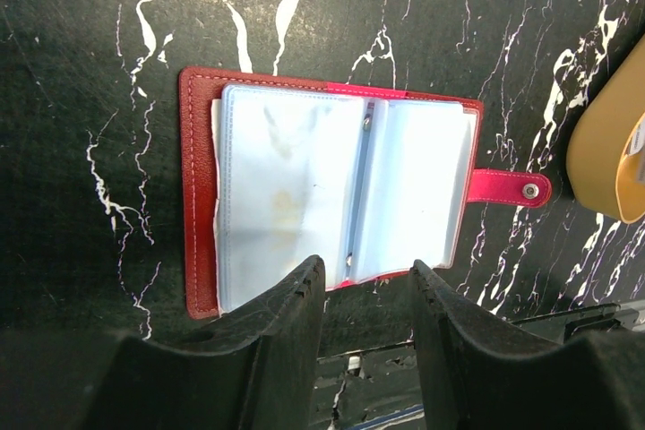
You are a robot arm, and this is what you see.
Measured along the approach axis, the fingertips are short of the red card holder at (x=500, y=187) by 90 millimetres.
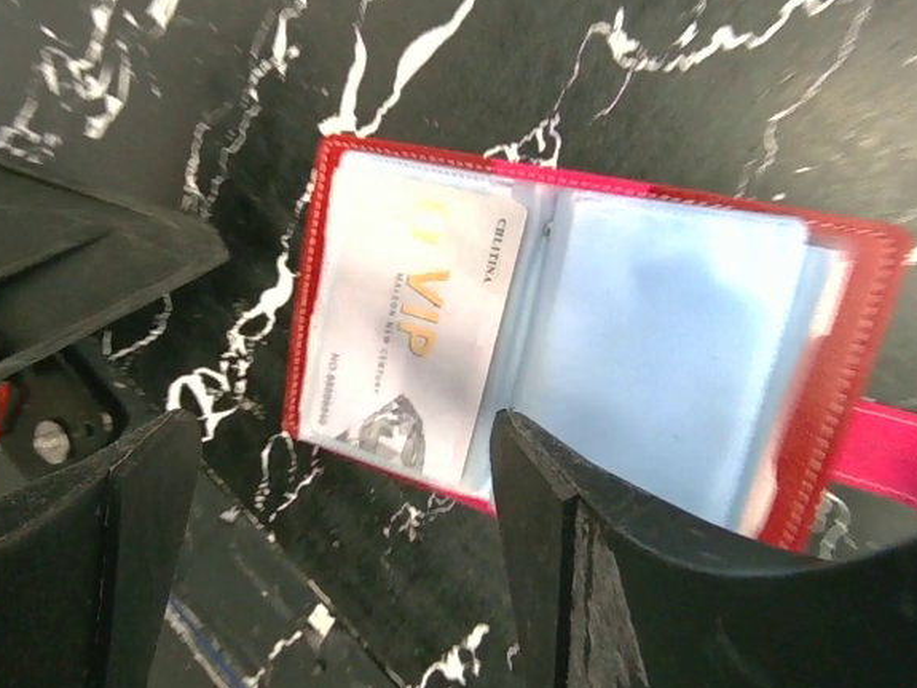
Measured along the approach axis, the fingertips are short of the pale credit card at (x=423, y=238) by 71 millimetres.
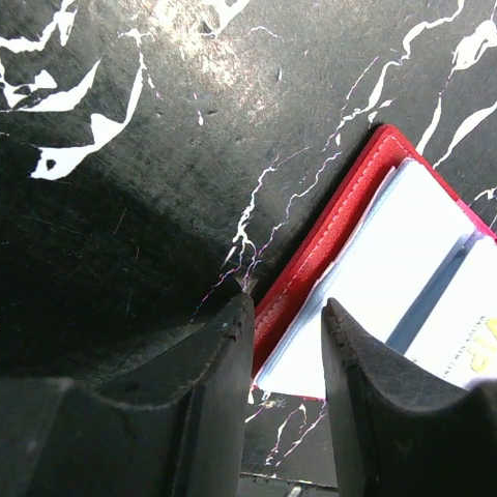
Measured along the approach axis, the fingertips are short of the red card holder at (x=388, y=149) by 38 millimetres.
